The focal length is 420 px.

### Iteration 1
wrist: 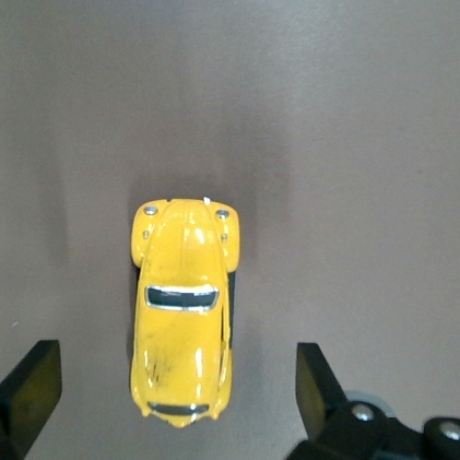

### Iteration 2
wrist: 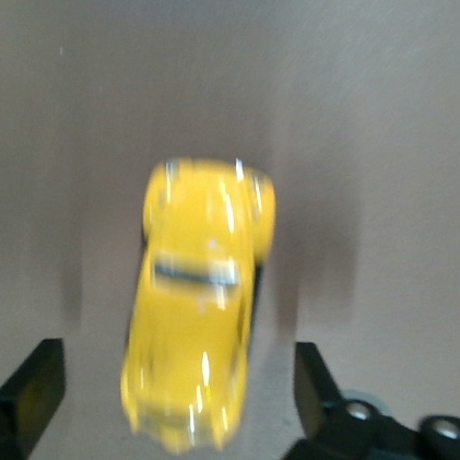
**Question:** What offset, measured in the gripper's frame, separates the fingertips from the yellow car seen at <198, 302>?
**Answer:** 1 centimeter right; 3 centimeters up; 3 centimeters back

